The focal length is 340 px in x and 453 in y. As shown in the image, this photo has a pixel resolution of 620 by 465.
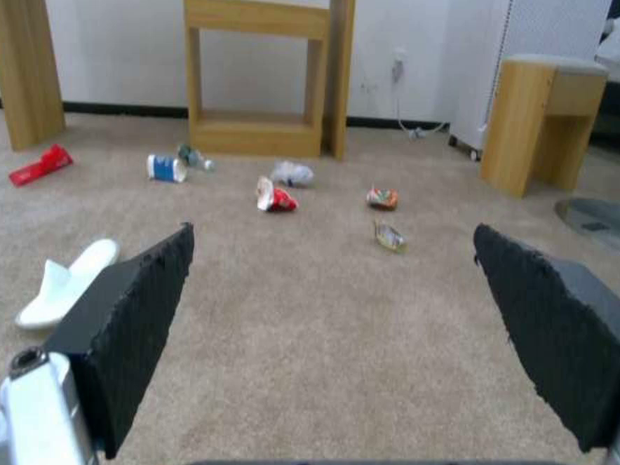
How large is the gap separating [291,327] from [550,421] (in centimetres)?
46.1

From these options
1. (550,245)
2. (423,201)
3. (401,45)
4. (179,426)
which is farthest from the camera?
(401,45)

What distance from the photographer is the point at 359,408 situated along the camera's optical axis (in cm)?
53.1

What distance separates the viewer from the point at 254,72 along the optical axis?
1.948 meters

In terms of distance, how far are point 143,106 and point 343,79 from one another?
119.5cm

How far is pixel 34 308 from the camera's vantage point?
599 millimetres

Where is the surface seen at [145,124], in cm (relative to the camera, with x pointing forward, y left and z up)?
(177.0, 88.0, 43.2)

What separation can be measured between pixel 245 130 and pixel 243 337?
38.38 inches

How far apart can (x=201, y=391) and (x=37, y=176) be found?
0.997 metres

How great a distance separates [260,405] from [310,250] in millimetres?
422

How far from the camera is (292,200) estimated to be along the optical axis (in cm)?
105.8

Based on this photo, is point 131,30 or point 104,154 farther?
point 131,30

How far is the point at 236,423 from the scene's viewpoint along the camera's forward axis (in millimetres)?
491

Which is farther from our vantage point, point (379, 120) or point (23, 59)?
point (379, 120)

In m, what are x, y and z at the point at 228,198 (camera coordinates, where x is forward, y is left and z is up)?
(1.116, 0.275, 0.084)

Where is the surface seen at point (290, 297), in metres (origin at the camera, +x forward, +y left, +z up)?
(0.738, 0.045, -0.108)

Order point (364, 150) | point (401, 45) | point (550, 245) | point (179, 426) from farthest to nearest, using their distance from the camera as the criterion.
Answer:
point (401, 45) → point (364, 150) → point (550, 245) → point (179, 426)

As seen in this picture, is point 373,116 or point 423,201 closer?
point 423,201

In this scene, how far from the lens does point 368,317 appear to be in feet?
2.318

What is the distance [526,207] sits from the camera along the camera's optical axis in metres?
1.289

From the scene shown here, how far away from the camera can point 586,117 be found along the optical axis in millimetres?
1386

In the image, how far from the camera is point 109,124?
5.613ft

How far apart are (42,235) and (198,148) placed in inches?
27.14
